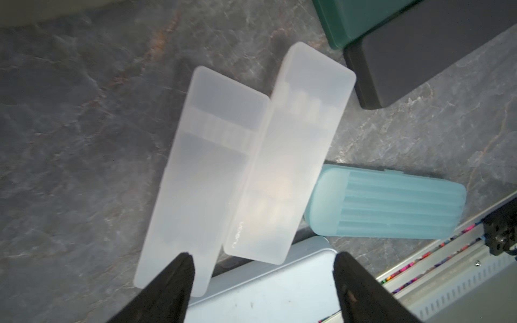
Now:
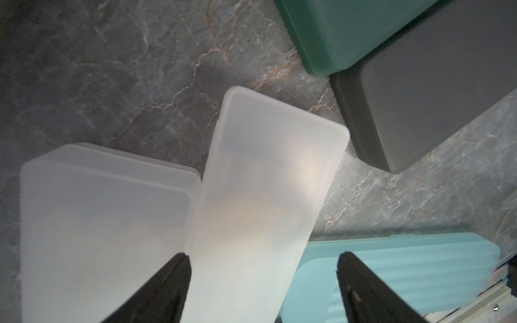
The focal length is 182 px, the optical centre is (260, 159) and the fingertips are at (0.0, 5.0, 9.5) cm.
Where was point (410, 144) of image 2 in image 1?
[393, 85]
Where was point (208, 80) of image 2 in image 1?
[275, 45]
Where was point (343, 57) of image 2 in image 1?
[352, 31]
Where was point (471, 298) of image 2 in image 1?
[449, 235]
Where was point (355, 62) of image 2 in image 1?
[359, 35]
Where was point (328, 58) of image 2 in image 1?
[344, 33]
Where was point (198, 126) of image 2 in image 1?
[266, 71]
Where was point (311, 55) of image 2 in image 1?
[334, 34]
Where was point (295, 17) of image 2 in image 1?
[326, 14]
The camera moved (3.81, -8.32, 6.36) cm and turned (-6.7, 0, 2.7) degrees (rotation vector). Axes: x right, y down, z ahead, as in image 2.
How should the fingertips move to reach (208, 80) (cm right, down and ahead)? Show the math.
Match in image 1: (275, 45)
Lens distortion: small, but non-square pixels can throw off triangulation
Depth by eye ≈ 9.9 cm
Right of the camera ≈ -2.9 cm
Down from the camera ≈ -4.0 cm
Offset = (right, down, depth) - fingertips = (-2.9, -4.0, 9.9) - (0.0, 5.0, 9.5) = (-2.9, -9.0, 0.4) cm
Would the fingertips close on that exact spot? no
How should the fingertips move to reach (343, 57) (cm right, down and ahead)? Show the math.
Match in image 1: (352, 31)
Lens distortion: small, but non-square pixels can throw off triangulation
Depth by eye ≈ 8.3 cm
Right of the camera ≈ 3.8 cm
Down from the camera ≈ -4.4 cm
Offset = (right, down, depth) - fingertips = (3.8, -4.4, 8.3) - (0.0, 5.0, 9.5) = (3.8, -9.4, -1.2) cm
Would the fingertips close on that exact spot? no
